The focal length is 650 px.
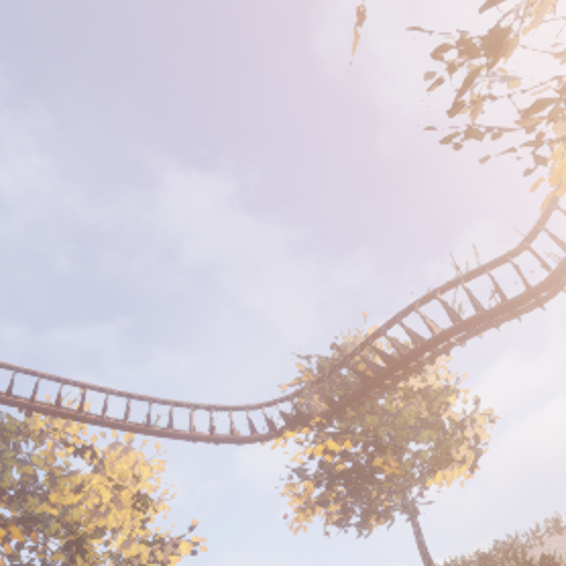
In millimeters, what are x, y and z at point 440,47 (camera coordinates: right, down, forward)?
(2015, -2891, 7934)

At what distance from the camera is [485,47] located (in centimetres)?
741

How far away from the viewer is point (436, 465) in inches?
971

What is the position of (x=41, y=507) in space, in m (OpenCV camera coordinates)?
(-8.88, 8.88, 27.82)

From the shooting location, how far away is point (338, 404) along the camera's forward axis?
25.6 meters

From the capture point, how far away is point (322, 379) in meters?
26.2

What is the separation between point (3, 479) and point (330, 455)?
38.2ft

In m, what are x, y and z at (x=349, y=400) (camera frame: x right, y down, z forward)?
(2.77, 4.56, 24.95)

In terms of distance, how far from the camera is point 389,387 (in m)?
24.4

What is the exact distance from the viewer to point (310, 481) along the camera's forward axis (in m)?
26.2

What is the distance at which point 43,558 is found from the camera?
2598 centimetres

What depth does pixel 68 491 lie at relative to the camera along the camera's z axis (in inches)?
1138

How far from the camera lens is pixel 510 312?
1917 cm

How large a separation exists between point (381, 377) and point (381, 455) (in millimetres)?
3213
